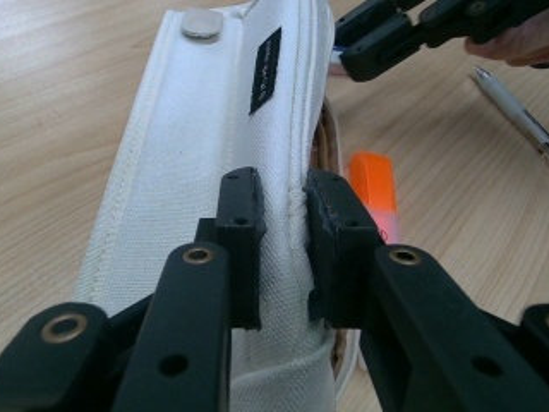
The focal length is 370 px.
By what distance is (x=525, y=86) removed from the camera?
326 millimetres

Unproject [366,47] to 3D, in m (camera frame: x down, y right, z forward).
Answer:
(-0.087, 0.050, 0.205)

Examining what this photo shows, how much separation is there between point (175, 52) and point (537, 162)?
0.868 feet

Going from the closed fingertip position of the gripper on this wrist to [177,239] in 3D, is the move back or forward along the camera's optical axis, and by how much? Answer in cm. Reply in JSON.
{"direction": "forward", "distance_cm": 5.6}

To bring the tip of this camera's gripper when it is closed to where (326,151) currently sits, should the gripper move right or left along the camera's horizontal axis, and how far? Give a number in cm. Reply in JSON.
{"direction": "right", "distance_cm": 2.6}

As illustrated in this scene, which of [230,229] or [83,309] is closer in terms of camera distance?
[83,309]

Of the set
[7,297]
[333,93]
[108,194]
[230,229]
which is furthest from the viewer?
[333,93]

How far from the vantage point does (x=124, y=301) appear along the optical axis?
0.497ft

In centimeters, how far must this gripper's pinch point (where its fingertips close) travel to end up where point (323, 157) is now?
11.6

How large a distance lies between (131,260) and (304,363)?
0.325ft

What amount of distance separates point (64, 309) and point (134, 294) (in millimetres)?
98

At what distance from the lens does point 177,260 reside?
73mm

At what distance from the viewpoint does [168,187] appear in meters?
0.182

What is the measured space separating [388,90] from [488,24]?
9.5cm

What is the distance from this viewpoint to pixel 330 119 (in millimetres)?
245

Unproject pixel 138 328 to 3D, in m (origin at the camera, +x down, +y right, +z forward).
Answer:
(0.023, -0.026, 0.069)

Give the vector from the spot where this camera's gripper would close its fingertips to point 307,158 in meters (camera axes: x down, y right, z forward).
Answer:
(-0.018, 0.006, 0.013)

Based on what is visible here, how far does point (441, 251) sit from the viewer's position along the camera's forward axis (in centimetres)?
21.5

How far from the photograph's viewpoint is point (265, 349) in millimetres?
97

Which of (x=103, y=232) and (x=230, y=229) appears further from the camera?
(x=103, y=232)

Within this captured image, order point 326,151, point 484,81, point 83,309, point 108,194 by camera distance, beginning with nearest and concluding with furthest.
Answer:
point 83,309, point 108,194, point 326,151, point 484,81

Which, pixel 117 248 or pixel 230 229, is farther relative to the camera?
pixel 117 248

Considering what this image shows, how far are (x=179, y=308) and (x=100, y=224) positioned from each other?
12.8 centimetres

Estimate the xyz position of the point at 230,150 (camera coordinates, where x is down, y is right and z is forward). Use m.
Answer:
(-0.028, -0.022, 0.187)

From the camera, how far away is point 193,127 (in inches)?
7.88

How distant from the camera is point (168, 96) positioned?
21.0cm

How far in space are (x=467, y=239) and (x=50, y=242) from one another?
0.225 metres
